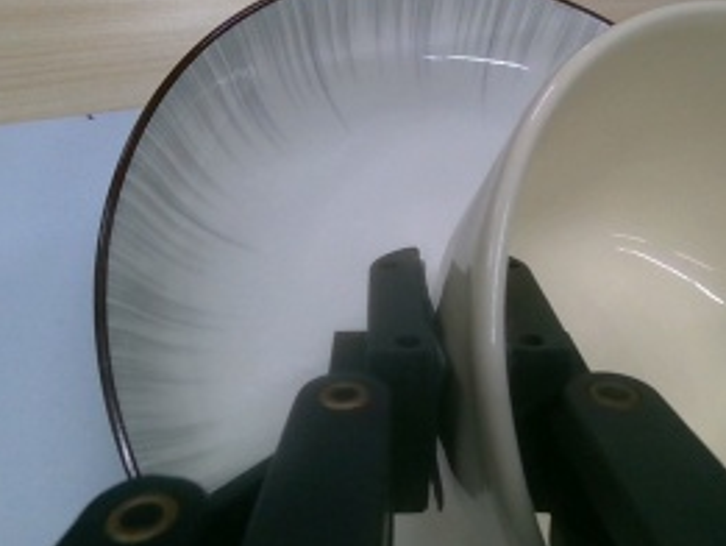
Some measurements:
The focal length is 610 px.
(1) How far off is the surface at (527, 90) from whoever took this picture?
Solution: Approx. 0.173 m.
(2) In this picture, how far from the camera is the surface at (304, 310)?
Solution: Approx. 0.139 m.
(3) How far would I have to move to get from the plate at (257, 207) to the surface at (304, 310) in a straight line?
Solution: Approx. 0.026 m.
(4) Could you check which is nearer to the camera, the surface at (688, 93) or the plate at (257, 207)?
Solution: The surface at (688, 93).
